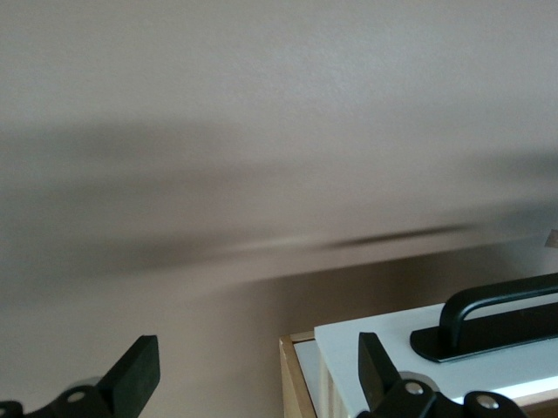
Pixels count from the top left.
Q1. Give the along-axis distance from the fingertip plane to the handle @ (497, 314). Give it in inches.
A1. 2.8 inches in the pointing direction.

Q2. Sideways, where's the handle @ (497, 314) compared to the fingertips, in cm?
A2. Roughly 16.2 centimetres to the right.

